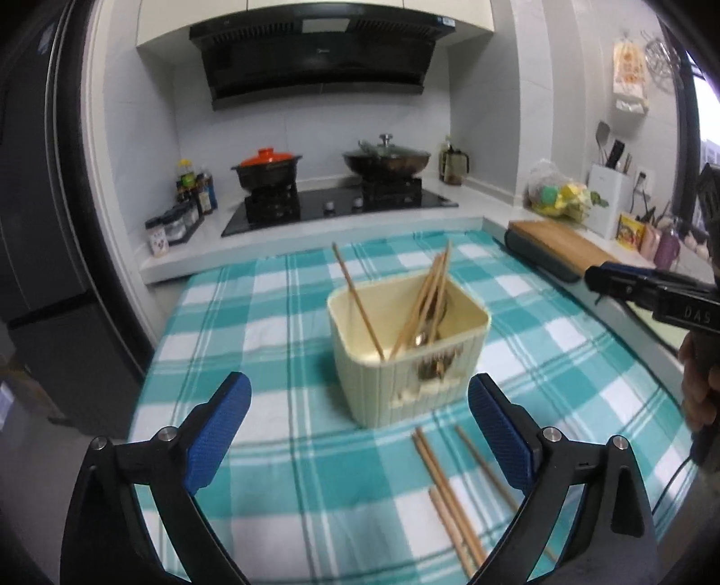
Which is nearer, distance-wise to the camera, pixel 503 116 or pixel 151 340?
pixel 151 340

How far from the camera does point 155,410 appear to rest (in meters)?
0.31

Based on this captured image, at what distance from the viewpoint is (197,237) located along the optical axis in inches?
29.23

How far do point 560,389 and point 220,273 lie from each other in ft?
2.44

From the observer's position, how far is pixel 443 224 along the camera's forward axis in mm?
753

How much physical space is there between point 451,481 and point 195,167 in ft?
4.22

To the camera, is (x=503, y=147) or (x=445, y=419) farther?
(x=503, y=147)

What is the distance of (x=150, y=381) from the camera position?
0.35m

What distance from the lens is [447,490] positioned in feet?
0.74

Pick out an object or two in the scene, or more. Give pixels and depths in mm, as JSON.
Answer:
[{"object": "cream ribbed utensil box", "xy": [407, 360], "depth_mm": 242}, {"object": "teal checked cloth", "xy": [279, 324], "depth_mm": 474}]

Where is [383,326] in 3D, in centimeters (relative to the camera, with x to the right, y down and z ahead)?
(3.4, 3.8, 37.2)

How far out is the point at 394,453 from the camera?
27.5cm

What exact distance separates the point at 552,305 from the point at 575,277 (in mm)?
87

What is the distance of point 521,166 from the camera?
78.7 centimetres

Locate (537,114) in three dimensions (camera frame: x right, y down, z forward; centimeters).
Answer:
(64.8, -66.2, 67.9)

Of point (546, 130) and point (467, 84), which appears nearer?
point (546, 130)

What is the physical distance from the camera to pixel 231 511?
209mm

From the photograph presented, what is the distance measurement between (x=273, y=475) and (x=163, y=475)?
0.25 metres
